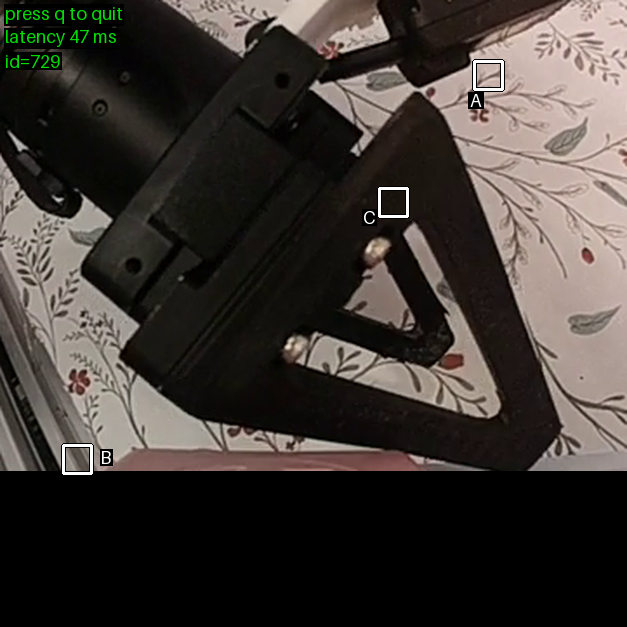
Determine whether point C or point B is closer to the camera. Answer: Point C.
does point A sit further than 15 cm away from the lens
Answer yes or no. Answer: Yes.
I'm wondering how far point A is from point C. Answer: Roughly 27.0 cm.
